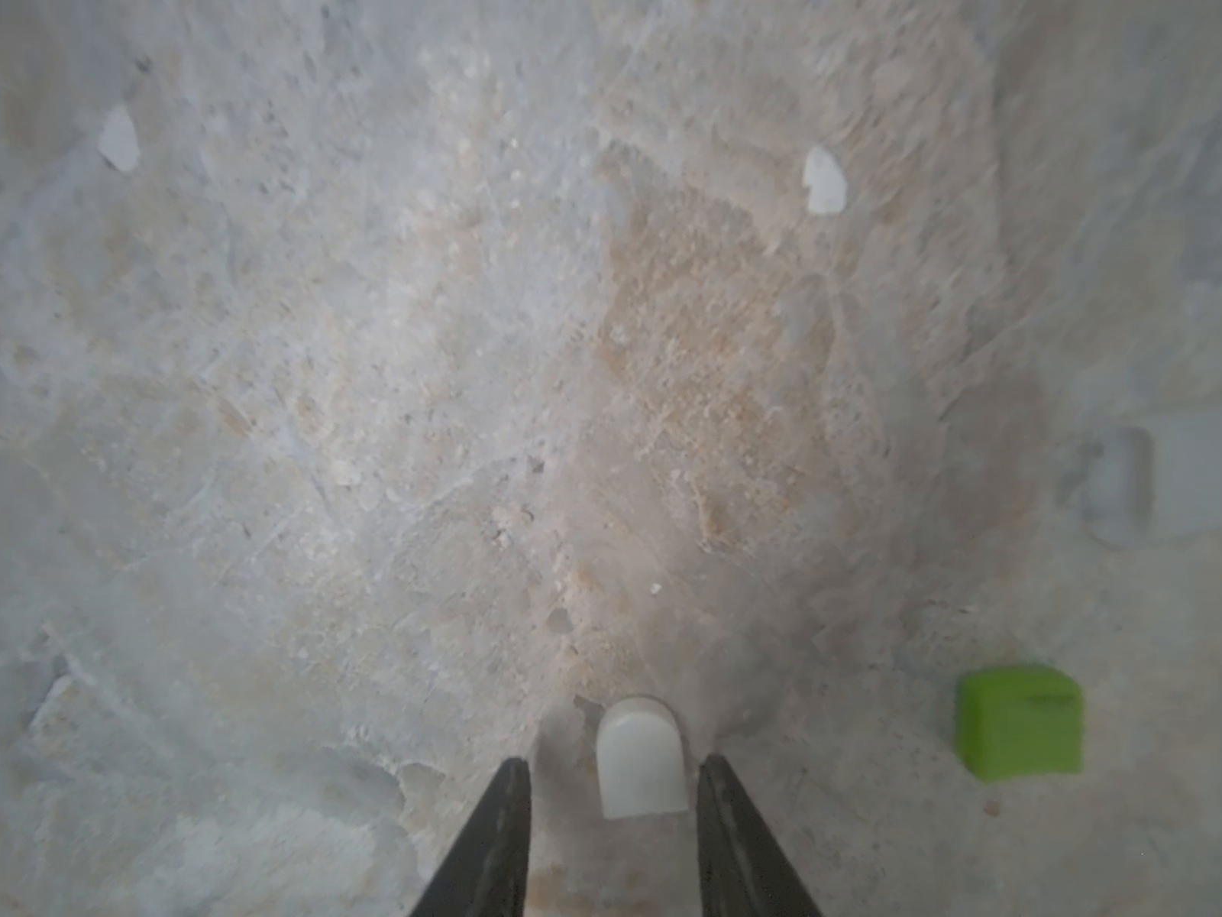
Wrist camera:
The picture puts the faintly glossy green plastic cap at column 1018, row 720 at a depth of 9.5 cm.
The picture puts the smooth white plastic cap at column 642, row 759 at a depth of 10.2 cm.
Edge to edge, the smooth white plastic cap at column 642, row 759 spans 1.8 cm.
